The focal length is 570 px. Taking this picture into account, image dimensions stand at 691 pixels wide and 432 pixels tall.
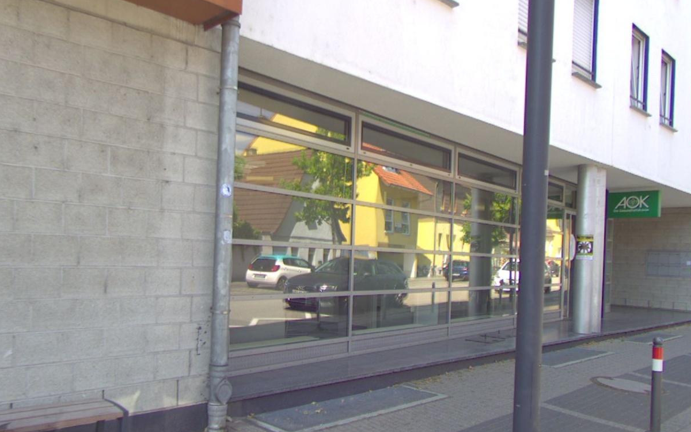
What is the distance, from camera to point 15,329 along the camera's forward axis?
320cm

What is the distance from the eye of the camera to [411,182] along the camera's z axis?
30.6ft

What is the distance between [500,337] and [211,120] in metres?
6.25

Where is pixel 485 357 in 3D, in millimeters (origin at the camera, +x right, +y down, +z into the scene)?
(1784, 1773, 7678)

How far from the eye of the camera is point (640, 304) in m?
18.1

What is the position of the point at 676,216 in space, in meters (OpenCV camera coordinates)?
(9.15, 0.08, 17.73)

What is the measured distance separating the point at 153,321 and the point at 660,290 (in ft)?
56.8

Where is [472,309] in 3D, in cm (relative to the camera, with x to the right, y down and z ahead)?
(245, 178, 1167)

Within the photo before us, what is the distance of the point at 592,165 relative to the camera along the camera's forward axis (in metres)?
10.7

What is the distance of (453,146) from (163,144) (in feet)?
18.4

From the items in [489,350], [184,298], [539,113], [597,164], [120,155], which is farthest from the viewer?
[597,164]

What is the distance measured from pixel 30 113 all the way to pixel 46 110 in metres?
0.10

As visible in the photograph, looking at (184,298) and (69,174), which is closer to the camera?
(69,174)

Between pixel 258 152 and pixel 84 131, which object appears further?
pixel 258 152

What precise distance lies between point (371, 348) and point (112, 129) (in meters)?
4.41

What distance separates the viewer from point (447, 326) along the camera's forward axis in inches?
341

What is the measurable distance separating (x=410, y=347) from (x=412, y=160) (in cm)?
238

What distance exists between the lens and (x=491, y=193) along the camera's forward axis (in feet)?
39.9

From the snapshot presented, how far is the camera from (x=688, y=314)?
17.3 meters

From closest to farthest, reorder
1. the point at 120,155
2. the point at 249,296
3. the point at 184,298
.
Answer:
the point at 120,155 < the point at 184,298 < the point at 249,296

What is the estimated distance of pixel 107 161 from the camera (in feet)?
12.1

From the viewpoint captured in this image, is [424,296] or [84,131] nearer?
[84,131]

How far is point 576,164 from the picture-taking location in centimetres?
1109
